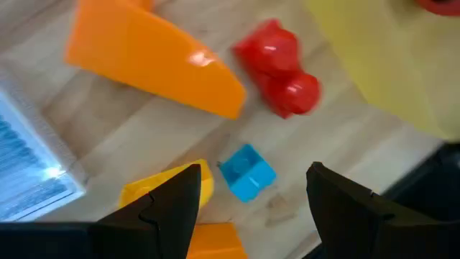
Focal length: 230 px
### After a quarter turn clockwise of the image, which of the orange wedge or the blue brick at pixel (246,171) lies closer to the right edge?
the orange wedge

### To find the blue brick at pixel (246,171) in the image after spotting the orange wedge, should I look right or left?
right

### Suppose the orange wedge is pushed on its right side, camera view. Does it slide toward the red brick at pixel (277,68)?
no

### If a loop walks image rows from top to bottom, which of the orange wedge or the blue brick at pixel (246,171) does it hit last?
the blue brick

